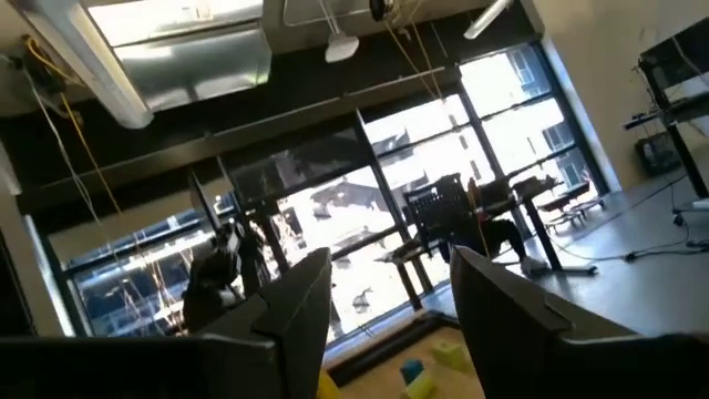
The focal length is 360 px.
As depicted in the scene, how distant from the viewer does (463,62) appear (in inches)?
177.03

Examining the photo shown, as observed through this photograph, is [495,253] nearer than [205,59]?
No

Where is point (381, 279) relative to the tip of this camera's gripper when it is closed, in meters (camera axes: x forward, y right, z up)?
(3.686, 0.189, -0.816)

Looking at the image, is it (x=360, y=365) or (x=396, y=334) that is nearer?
(x=360, y=365)

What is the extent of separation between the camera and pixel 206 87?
2.98 meters

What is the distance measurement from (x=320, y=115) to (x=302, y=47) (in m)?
0.74

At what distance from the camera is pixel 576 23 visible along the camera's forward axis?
4663 mm

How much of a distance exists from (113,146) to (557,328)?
152.73 inches

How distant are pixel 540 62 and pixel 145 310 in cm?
553.8

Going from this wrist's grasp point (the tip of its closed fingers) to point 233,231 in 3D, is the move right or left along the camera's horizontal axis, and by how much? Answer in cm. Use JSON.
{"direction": "left", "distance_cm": 29.4}

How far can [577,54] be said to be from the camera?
15.379 feet

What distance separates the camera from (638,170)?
4.60 meters

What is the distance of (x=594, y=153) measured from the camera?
15.477ft

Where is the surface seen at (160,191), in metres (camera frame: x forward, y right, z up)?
(3.549, -2.005, 0.091)

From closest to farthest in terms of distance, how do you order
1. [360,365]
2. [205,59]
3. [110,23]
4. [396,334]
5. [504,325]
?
[504,325]
[360,365]
[396,334]
[110,23]
[205,59]

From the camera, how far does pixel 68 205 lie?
3.30 meters

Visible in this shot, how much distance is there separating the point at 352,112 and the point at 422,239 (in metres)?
2.05

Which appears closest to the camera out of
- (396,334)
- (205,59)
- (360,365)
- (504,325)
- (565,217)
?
(504,325)

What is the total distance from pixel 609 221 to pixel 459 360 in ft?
13.91

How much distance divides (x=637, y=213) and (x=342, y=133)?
3317 mm

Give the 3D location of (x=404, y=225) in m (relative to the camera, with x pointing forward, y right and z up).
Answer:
(3.993, 0.466, -0.278)

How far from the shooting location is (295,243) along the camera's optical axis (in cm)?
364.5

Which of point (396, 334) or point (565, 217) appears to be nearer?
point (396, 334)

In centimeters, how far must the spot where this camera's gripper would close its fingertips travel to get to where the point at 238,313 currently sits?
5.4

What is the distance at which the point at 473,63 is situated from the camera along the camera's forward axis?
4597 millimetres

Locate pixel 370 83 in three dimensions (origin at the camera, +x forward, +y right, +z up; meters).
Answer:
(4.010, 0.087, 1.296)

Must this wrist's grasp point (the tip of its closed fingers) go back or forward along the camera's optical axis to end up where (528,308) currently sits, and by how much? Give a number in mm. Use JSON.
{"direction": "back", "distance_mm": 42}
